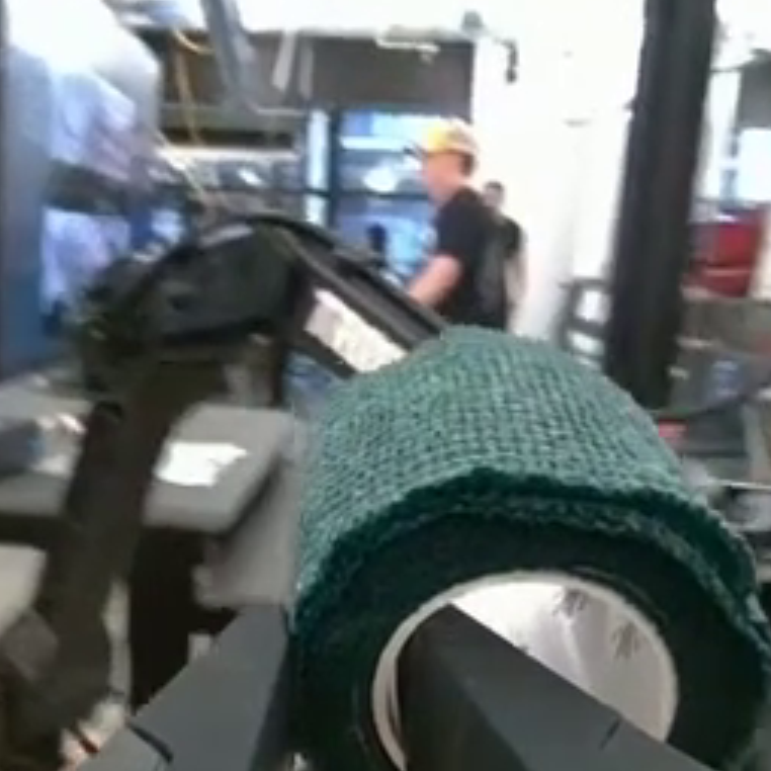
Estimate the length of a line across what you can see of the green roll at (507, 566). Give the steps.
True span ≈ 4.2 cm
Edges: (294, 614), (720, 519)
Span in the image = √((720 − 294)² + (614 − 519)²) = 436 px
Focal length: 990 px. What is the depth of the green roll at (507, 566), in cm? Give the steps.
Depth = focal length × true span ÷ span in the image = 990 × 4.2 ÷ 436 = 9.5 cm
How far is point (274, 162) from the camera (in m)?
4.78
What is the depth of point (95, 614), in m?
0.59
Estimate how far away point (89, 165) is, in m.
1.17
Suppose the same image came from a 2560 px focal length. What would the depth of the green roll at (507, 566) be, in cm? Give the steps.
Depth = focal length × true span ÷ span in the image = 2560 × 4.2 ÷ 436 = 24.7 cm
